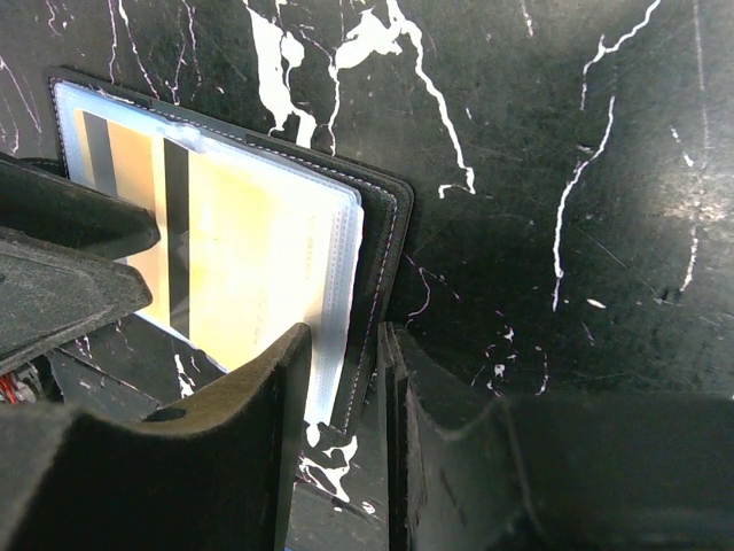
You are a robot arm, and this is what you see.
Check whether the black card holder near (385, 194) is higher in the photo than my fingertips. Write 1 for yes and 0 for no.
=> 1
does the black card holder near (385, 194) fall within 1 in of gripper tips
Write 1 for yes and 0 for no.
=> 0
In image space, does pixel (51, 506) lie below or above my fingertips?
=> below
